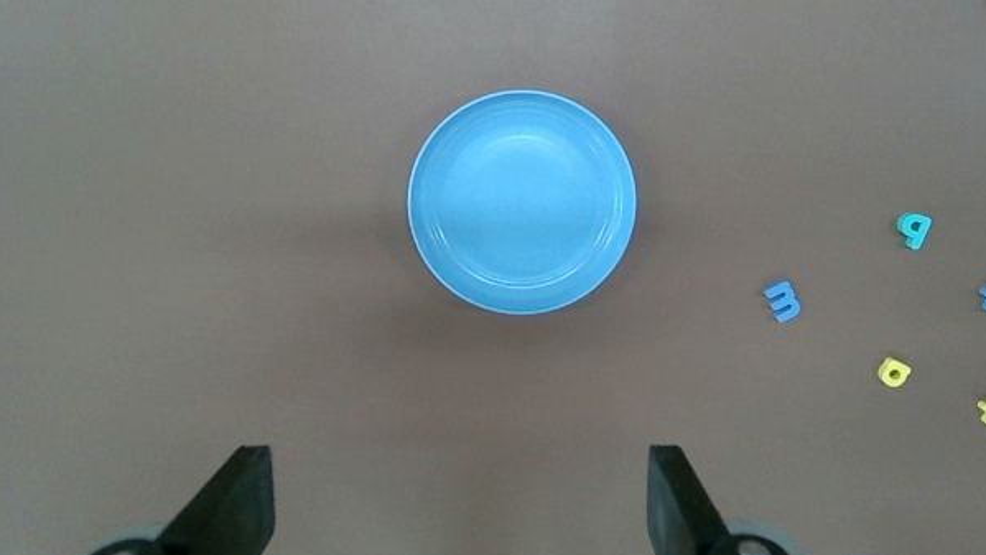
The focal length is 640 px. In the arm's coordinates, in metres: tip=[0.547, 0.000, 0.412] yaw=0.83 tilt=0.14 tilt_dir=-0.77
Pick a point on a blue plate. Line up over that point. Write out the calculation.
Blue plate: at (520, 181)
Where the gripper would land: (492, 181)
Gap right in the image ≈ 0.025 m
Gap up in the image ≈ -0.001 m
Image right, in the arm's axes = (cos(yaw), sin(yaw)) = (cos(0.83), sin(0.83)) = (0.675, 0.738)
Image up, in the arm's axes = (-sin(yaw), cos(yaw)) = (-0.738, 0.675)
Move = gap right × image right + gap up × image up = 0.025 × (0.675, 0.738) + (-0.001) × (-0.738, 0.675) = (0.018, 0.018) m
Target = tip + move = (0.547, 0.000) + (0.018, 0.018) = (0.565, 0.018) m
Length of the move = √(0.018² + 0.018²) = 0.025 m
Lined up already (within 0.02 m)? 0.025 ≥ 0.02, so no
